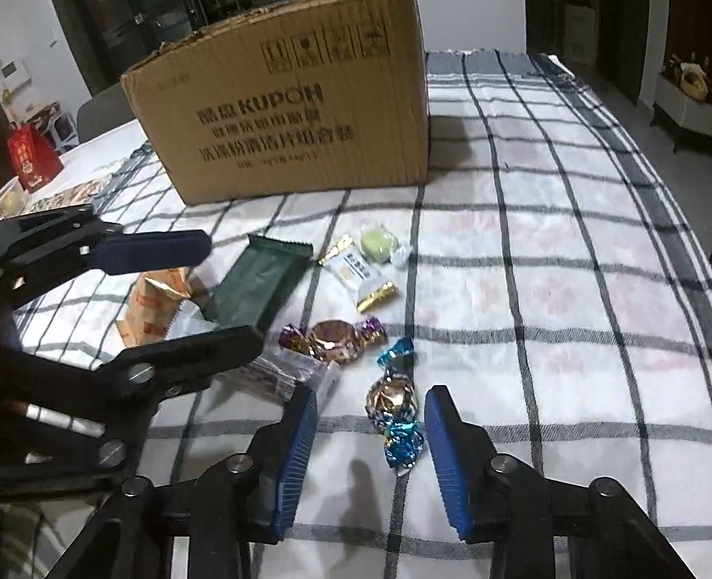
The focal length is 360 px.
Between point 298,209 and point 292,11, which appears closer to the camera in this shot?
point 292,11

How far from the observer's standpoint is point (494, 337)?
177 millimetres

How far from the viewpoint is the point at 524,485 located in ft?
0.21

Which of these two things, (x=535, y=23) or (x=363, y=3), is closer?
(x=363, y=3)

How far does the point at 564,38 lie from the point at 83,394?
3597 millimetres

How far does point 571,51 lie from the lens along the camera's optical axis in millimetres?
2264

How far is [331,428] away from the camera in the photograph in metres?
0.17

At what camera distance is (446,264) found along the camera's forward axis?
0.21 metres

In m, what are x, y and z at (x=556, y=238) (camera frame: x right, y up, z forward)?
(0.131, 0.034, 0.211)

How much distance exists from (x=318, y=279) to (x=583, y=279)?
0.540ft

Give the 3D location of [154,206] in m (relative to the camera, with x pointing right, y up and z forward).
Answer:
(-0.225, 0.093, 0.353)

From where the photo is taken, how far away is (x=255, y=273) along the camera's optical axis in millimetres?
225

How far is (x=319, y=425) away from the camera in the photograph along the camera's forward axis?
0.547 ft

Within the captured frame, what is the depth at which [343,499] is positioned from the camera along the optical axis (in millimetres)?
141

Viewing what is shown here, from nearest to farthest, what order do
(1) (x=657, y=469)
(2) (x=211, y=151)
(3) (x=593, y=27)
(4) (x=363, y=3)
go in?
(1) (x=657, y=469)
(4) (x=363, y=3)
(2) (x=211, y=151)
(3) (x=593, y=27)

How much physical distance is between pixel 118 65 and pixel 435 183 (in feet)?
6.92

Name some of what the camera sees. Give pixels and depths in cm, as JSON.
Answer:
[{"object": "cardboard box", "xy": [295, 91], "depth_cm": 21.7}, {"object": "blue-foil candy", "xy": [393, 404], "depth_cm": 15.0}, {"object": "checked cloth", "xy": [570, 304], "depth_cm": 17.9}]
